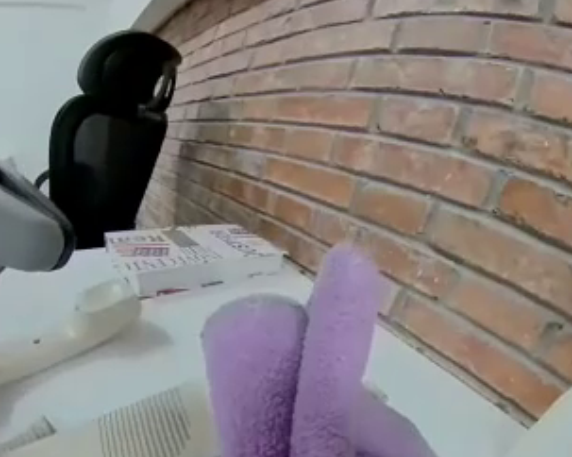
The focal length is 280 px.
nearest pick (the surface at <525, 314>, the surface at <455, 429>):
The surface at <455, 429>
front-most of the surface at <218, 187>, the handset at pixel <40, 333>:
The handset at pixel <40, 333>
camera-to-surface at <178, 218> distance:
98.6 centimeters
